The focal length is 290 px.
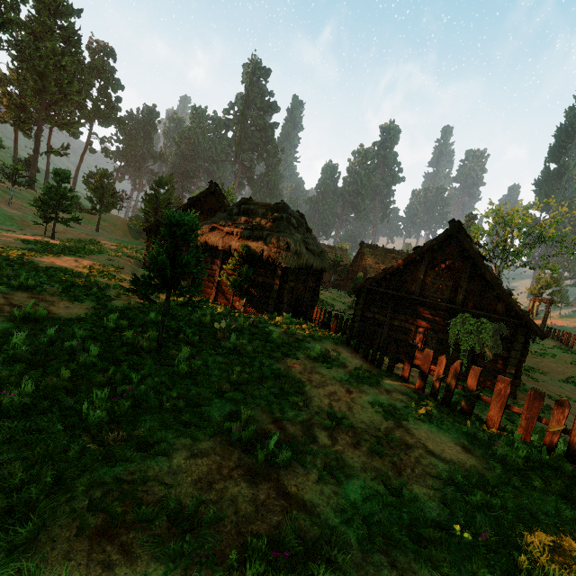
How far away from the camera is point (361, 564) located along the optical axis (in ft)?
10.2

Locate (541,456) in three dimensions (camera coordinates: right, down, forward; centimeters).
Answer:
(493, 328, 560)

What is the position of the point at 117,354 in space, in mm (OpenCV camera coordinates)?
(-3949, 1532, 6668)

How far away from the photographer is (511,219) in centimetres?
3775

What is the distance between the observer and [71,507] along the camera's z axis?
3.06 metres

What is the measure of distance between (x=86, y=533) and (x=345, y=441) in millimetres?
3879

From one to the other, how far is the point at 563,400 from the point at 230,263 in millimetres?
12763

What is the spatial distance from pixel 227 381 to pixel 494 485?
17.0 feet

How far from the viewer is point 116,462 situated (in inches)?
148

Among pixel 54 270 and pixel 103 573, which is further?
pixel 54 270

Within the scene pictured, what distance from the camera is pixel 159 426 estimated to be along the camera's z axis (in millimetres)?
4621

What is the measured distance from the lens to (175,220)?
267 inches

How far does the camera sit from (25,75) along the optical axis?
42.6 m

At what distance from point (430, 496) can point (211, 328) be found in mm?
7702

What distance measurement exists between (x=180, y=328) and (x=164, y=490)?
6200 millimetres

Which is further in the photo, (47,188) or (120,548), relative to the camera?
(47,188)

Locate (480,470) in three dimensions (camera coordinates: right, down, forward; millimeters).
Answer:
(3310, 3139, 4961)

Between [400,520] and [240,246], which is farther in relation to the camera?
[240,246]

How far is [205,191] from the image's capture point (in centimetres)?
2255

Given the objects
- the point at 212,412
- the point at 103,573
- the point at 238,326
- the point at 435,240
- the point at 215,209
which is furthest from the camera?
the point at 215,209

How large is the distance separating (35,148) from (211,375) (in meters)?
58.8

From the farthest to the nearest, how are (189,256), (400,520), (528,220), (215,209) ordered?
(528,220), (215,209), (189,256), (400,520)

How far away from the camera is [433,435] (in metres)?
5.83
